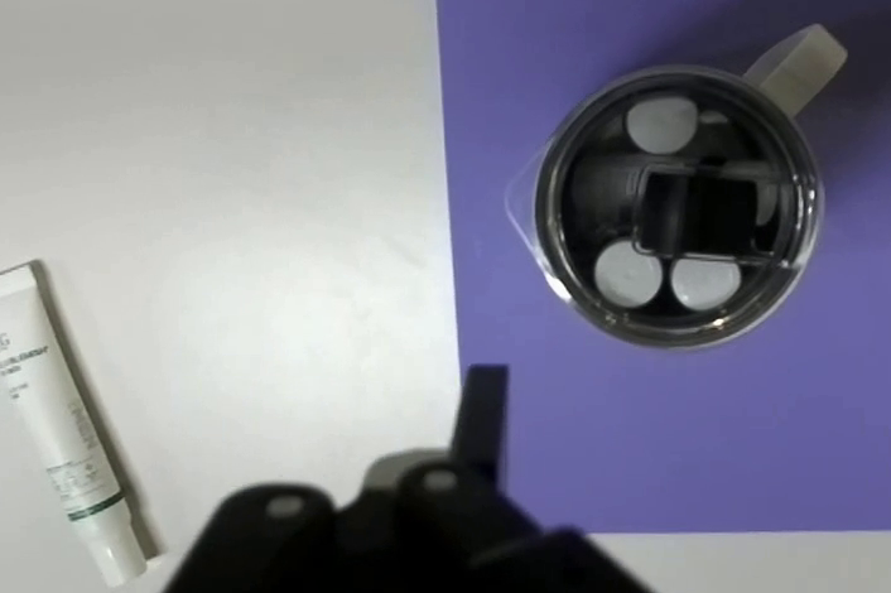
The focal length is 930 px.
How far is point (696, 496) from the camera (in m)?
0.399
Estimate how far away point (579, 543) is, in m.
0.100
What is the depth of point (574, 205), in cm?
27.8
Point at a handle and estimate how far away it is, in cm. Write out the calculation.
Position in the image: (802, 70)
Opposite edges: (768, 96), (829, 33)
Size in the image = √((829 − 768)² + (96 − 33)²) = 88 px
Physical size ≈ 2.8 cm
Distance from the camera = focal length × physical size ÷ size in the image = 930 × 2.8 ÷ 88 = 29.6 cm
